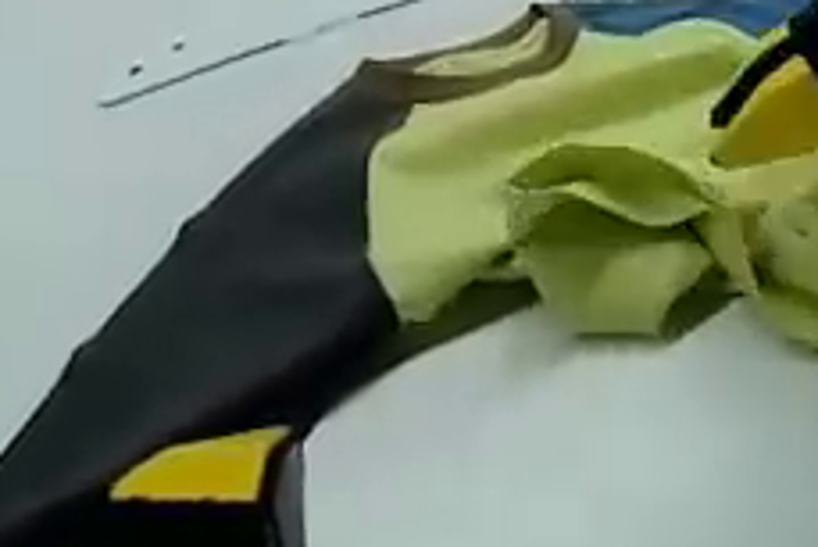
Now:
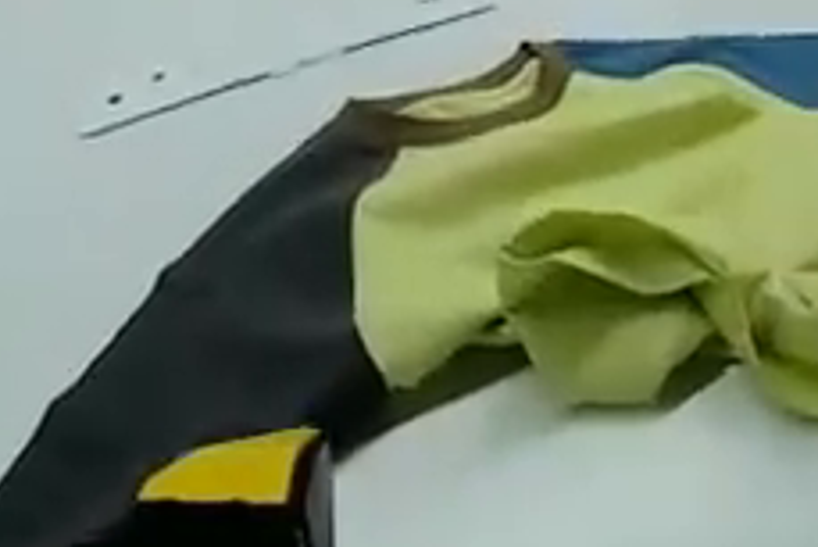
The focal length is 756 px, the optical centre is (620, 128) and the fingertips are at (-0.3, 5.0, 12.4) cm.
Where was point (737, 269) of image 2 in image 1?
[736, 200]
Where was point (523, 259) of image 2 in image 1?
[530, 191]
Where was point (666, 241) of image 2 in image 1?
[666, 173]
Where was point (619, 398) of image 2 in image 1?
[624, 328]
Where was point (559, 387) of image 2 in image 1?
[566, 318]
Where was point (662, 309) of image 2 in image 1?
[664, 240]
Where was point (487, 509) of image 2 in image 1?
[500, 442]
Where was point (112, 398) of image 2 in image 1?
[134, 344]
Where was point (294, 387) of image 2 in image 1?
[310, 326]
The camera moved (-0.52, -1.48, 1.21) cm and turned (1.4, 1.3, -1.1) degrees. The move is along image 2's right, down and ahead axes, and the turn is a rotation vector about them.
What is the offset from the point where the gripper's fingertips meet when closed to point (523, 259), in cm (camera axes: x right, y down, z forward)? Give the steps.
Match in image 1: (530, 191)
Lens distortion: small
Corrected for the turn = (530, 191) rotated by (-1.4, -1.3, 1.1) degrees = (511, 208)
Parallax in y = 208 − 259 = -51 px
Pixels from centre = 208 − 128 = 80 px
Depth = (focal length × move down − pixels from centre × move ahead) / parallax = (756 × (-1.48) − 80 × 1.21) / (-51) = (-1118.88 − 96.8) / (-51) = -1215.68 / (-51) = 23.8 cm
Right of the camera = (x − centre x) × depth / focal length = (523 − 620) × 23.8 / 756 = -3.1 cm
Down from the camera = (y − centre y) × depth / focal length = (259 − 128) × 23.8 / 756 = 4.1 cm
Offset = (right, down, depth) − fingertips = (-3.1, 4.1, 23.8) − (-0.3, 5.0, 12.4) = (-2.8, -0.9, 11.4) cm
Between the fingers? no
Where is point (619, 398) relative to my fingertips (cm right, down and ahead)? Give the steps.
Match in image 1: (624, 328)
Lens distortion: too large to triangulate
Depth by eye ≈ 24.6 cm
Right of the camera ≈ 0.0 cm
Down from the camera ≈ 9.2 cm
Offset = (right, down, depth) − fingertips = (0.0, 9.2, 24.6) − (-0.3, 5.0, 12.4) = (0.3, 4.2, 12.2) cm
Between the fingers? no
